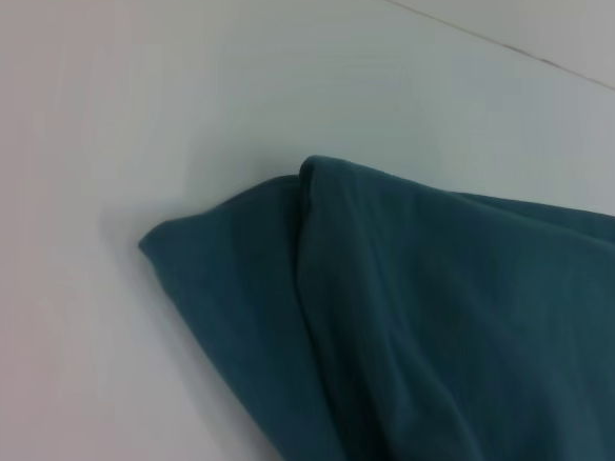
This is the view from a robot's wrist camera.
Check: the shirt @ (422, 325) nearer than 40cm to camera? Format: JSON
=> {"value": true}
